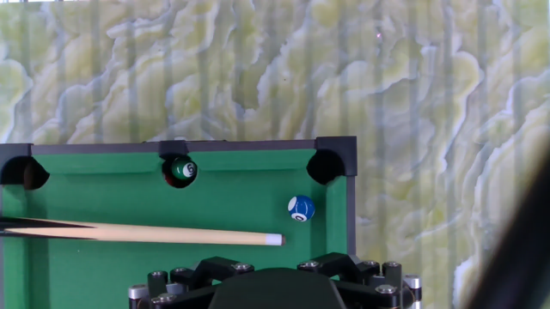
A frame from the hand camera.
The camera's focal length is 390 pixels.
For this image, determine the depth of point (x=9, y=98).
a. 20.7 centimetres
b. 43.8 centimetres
b
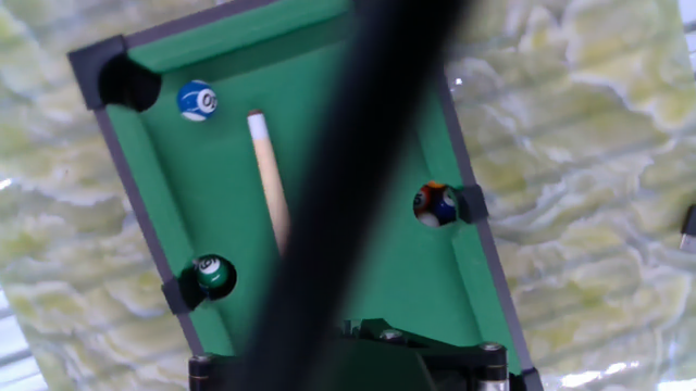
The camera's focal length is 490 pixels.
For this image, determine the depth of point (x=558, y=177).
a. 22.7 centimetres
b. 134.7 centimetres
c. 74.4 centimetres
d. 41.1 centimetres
d
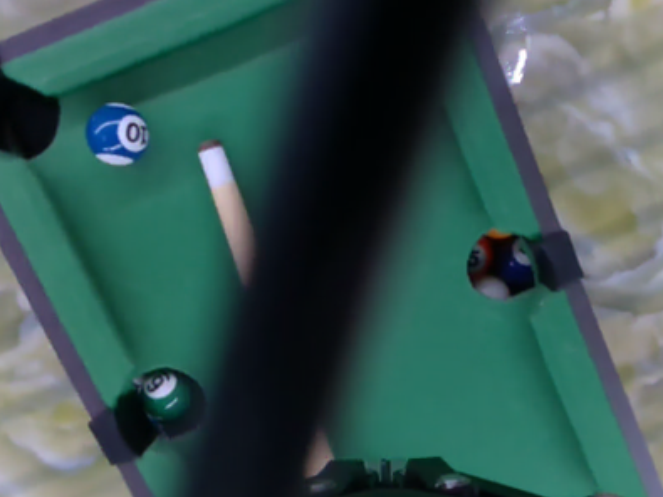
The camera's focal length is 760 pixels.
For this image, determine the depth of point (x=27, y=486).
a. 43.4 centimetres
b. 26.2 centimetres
a
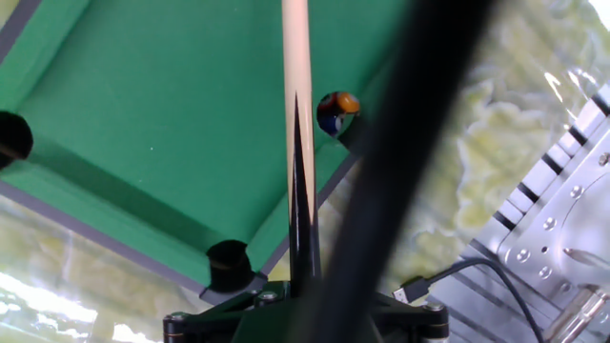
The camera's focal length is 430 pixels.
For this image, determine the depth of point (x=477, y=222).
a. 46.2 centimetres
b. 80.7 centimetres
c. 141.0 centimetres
a
